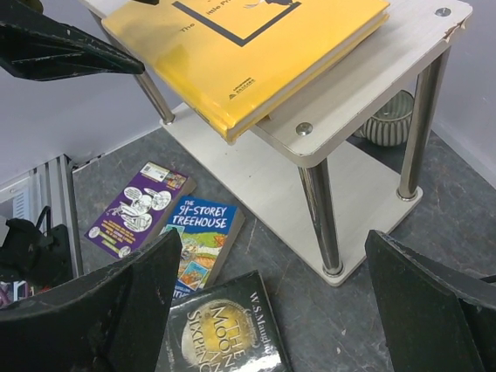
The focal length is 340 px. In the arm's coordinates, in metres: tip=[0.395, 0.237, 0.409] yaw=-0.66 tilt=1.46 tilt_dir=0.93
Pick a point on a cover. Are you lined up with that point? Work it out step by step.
Cover: pixel (222, 347)
Spot straight below the gripper: (324, 364)
Error right in the image ≈ -0.141 m
Error up in the image ≈ 0.023 m
Image right, in the arm's axes = (cos(yaw), sin(yaw)) = (cos(-0.66), sin(-0.66)) = (0.790, -0.613)
Image up, in the arm's axes = (-sin(yaw), cos(yaw)) = (0.613, 0.790)
Move = error right × image right + error up × image up = -0.141 × (0.790, -0.613) + 0.023 × (0.613, 0.790) = (-0.097, 0.105) m
New position = tip + move = (0.395, 0.237) + (-0.097, 0.105) = (0.298, 0.342) m
Distance to move = √((-0.097)² + 0.105²) = 0.143 m
Lined up (within 0.02 m)? 0.143 ≥ 0.02, so no
